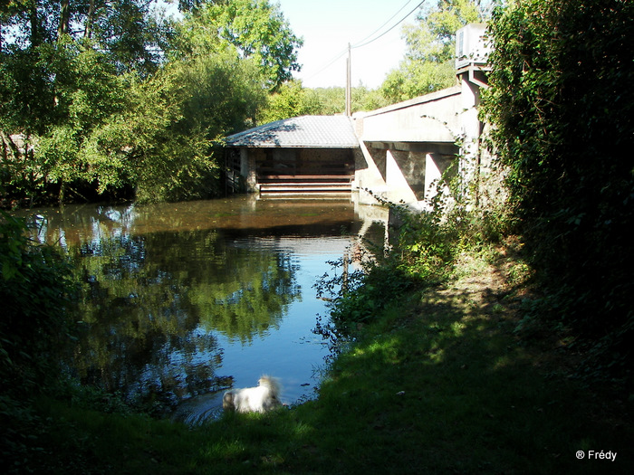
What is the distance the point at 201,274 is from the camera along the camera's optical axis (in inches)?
440

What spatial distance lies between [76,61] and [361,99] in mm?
51232

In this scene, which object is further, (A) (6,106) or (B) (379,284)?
(A) (6,106)

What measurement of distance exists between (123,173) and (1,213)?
20.4 metres

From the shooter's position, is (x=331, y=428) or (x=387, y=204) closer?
(x=331, y=428)

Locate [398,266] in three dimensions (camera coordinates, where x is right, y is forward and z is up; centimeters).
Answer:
(133, 871, -47)

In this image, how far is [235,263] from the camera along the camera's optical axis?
1218cm

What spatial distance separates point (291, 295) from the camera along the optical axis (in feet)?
31.9

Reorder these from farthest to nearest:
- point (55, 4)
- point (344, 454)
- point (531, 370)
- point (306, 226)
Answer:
point (55, 4) → point (306, 226) → point (531, 370) → point (344, 454)

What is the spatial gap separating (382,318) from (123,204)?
18917 millimetres

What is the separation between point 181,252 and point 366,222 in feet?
23.9

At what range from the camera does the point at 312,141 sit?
2709cm

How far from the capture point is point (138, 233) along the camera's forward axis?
16156 millimetres

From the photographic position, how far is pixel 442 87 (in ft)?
134

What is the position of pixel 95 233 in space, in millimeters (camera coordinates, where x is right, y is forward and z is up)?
(-6654, 16141, 109)

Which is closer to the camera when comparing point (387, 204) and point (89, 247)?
point (387, 204)

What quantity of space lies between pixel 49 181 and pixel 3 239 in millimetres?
19563

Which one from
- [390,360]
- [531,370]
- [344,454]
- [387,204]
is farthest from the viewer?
[387,204]

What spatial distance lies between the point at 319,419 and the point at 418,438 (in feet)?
3.15

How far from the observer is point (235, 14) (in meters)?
50.1

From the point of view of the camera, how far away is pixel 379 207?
22.7 metres

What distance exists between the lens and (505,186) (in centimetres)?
788

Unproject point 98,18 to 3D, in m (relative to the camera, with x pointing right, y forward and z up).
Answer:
(-9.15, 22.47, 9.17)
